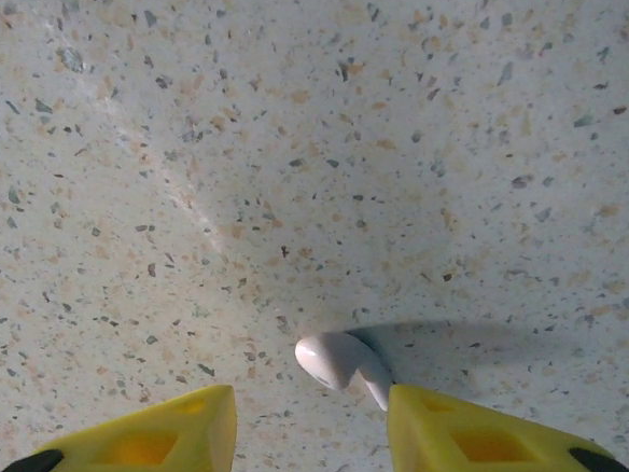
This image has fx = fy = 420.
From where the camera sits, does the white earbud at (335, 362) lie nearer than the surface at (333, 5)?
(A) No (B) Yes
(A)
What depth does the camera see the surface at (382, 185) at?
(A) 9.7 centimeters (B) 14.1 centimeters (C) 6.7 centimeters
(A)
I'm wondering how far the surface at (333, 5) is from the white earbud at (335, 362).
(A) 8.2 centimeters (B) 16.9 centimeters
(A)
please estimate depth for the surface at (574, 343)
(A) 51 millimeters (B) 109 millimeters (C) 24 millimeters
(B)
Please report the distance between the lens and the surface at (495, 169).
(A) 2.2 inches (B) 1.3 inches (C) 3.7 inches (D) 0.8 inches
(C)
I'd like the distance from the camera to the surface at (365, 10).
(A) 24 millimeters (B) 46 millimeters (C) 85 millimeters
(C)
